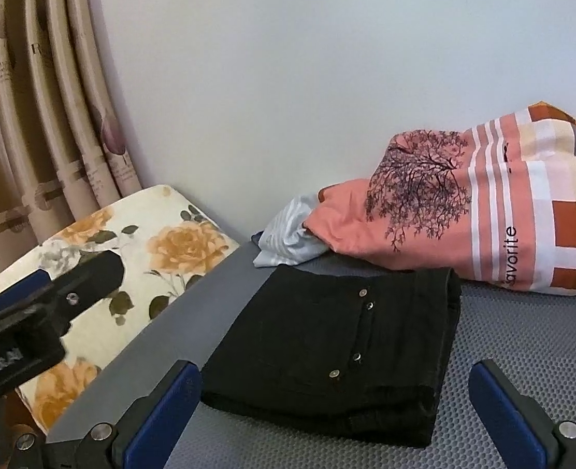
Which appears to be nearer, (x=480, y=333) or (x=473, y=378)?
(x=473, y=378)

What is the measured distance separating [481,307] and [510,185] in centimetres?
14.9

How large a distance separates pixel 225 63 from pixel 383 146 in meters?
0.392

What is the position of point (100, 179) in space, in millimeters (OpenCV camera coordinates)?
(-576, -179, 841)

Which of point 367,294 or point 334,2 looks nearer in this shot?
point 367,294

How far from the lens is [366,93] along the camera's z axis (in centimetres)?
49.6

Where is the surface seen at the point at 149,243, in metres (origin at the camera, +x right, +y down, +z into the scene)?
(-0.313, 0.014, 0.669)

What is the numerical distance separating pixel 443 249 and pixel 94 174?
36.77 inches

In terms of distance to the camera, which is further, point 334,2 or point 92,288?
point 334,2

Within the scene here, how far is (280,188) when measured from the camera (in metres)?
0.706

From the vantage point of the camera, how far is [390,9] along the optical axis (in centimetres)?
39.9

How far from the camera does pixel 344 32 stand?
1.512 feet

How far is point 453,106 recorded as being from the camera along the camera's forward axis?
1.387 ft

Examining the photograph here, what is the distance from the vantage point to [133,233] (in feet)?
2.217

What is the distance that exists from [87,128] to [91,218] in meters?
0.338

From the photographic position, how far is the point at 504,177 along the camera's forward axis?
30.5cm

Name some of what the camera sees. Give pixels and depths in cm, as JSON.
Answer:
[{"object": "pale striped cloth", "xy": [285, 234], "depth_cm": 55.0}]

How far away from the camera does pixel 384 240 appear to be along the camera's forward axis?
0.400 metres
